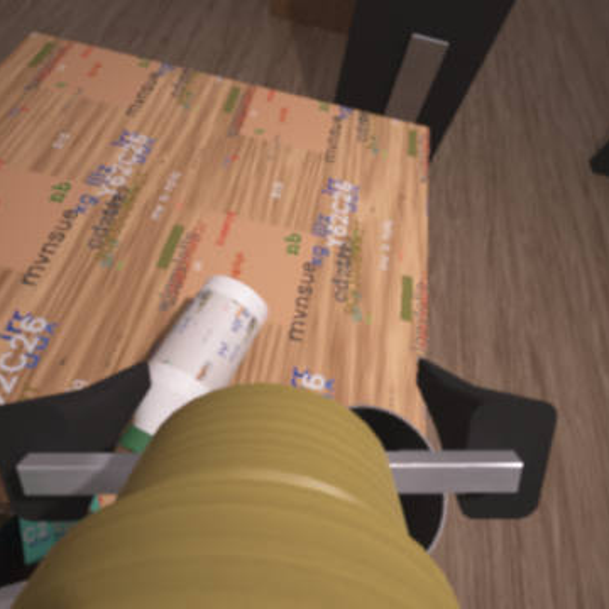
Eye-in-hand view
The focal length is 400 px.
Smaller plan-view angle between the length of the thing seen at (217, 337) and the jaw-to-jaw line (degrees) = 66
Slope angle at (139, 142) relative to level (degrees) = 0
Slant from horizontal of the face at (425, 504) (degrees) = 85
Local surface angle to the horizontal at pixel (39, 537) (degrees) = 0
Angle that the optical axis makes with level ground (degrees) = 60
